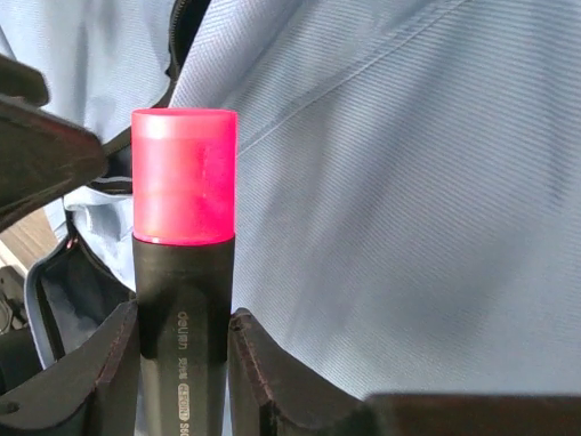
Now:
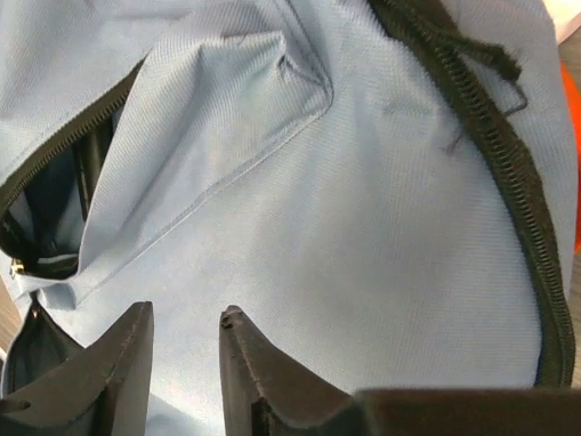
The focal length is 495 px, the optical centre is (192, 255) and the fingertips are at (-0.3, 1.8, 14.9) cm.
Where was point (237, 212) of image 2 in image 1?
[329, 134]
